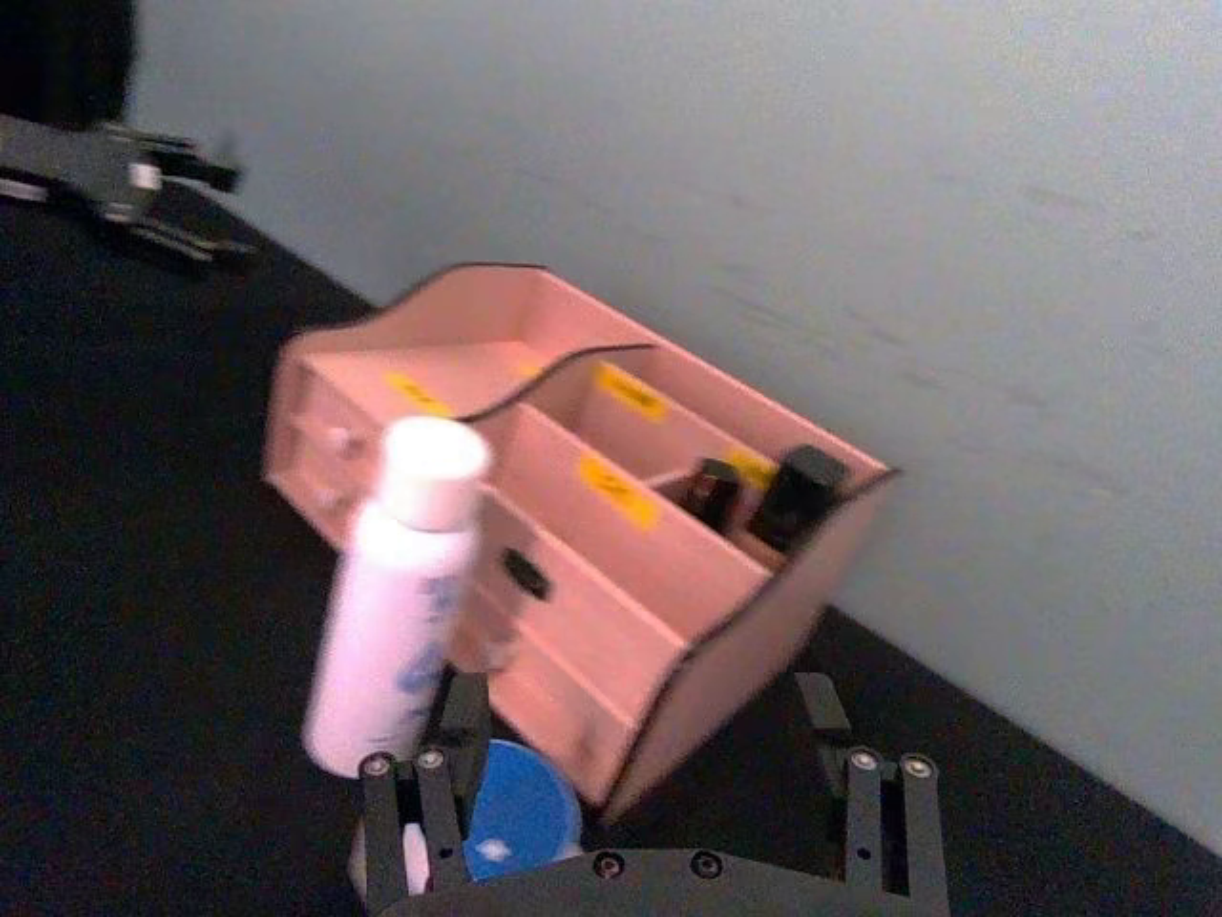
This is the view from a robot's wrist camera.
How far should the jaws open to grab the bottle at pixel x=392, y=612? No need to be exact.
2 in
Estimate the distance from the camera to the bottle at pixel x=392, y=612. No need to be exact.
10 in
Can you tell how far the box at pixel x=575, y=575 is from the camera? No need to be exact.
12 in
